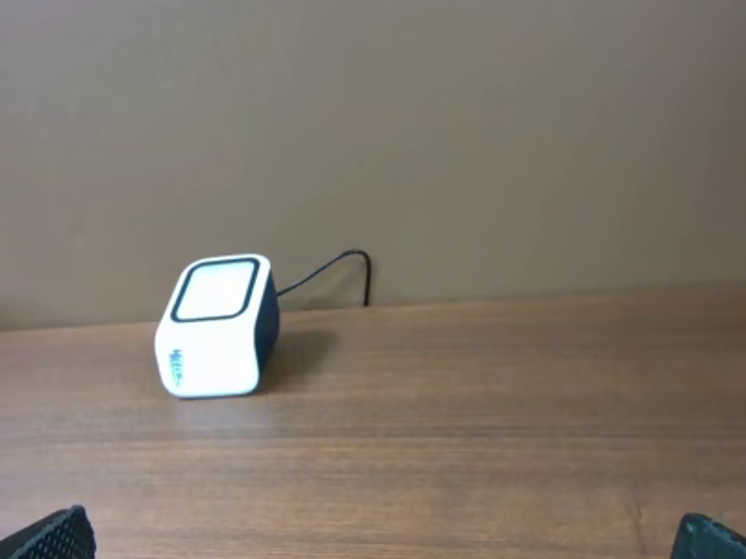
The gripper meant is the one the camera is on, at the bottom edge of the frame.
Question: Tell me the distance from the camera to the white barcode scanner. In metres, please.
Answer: About 0.504 meters

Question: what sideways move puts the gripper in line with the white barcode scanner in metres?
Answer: 0.137 meters to the left

